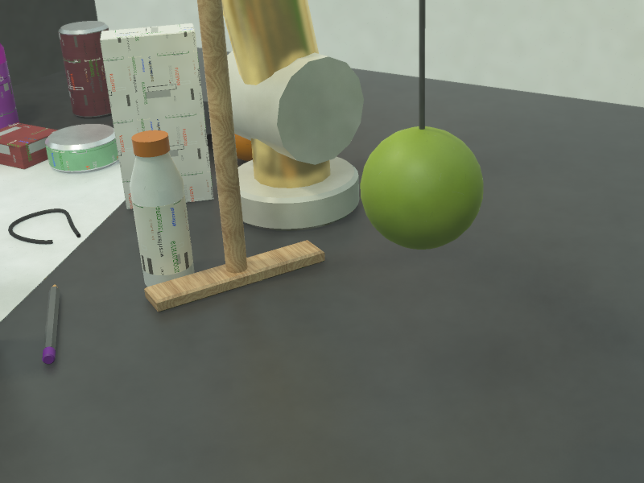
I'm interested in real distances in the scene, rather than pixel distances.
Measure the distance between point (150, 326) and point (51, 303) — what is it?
0.09 metres

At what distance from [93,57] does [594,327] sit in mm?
787

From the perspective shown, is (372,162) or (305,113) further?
(305,113)

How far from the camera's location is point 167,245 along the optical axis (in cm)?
75.1

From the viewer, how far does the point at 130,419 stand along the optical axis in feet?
1.99

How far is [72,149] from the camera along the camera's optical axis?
1018 mm

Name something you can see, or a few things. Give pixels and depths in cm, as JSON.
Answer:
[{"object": "can", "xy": [85, 68], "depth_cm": 119.2}, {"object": "box", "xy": [158, 100], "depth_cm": 88.8}]

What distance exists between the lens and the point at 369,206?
472 mm

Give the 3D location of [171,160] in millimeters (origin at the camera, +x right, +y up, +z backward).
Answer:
(-125, 67, -740)

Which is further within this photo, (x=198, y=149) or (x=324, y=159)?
(x=198, y=149)

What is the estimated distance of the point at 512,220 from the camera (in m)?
0.86

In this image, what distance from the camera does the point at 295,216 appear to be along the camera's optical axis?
2.809ft

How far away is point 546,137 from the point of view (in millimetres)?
1072

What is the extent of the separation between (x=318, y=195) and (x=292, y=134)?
0.224ft

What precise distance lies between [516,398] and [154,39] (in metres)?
0.49

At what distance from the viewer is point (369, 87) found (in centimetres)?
130.0

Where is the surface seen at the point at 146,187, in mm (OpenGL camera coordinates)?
(-144, 44, -729)

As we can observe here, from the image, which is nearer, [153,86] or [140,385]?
[140,385]
